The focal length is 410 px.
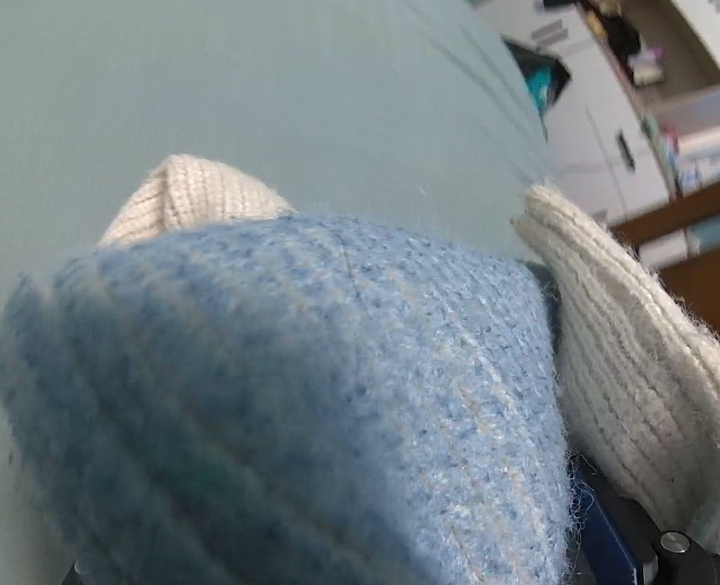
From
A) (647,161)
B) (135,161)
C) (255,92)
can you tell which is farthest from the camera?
(647,161)

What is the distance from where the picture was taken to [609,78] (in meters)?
1.13

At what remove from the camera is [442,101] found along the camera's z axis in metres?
0.38

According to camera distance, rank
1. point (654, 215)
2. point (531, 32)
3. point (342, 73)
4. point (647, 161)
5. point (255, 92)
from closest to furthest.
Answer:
point (255, 92)
point (342, 73)
point (654, 215)
point (647, 161)
point (531, 32)

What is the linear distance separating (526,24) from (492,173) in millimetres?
1468

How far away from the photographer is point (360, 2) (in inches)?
12.73

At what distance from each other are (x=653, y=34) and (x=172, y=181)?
2.11 meters

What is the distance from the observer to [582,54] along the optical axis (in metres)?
1.20

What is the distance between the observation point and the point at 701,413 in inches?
2.98

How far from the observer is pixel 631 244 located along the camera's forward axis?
25.73 inches

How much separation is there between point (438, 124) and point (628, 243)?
53.4 centimetres

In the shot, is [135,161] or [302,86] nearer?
[135,161]

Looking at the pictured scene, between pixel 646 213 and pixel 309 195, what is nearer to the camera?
pixel 309 195

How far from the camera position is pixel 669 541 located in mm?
62

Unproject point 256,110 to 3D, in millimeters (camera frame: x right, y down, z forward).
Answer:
(-59, -99, 201)

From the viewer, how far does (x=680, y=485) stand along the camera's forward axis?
7.7 centimetres

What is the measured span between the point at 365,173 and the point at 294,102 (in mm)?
65

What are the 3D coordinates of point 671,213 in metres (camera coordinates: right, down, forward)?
(0.564, -0.171, 0.589)

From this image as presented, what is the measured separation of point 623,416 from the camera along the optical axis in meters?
0.09

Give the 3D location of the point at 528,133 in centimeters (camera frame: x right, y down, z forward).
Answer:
(28.5, -29.1, 64.5)

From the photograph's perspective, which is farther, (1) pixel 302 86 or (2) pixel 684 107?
(2) pixel 684 107

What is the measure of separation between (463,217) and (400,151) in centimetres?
8.9

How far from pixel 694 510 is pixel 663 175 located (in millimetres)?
1342
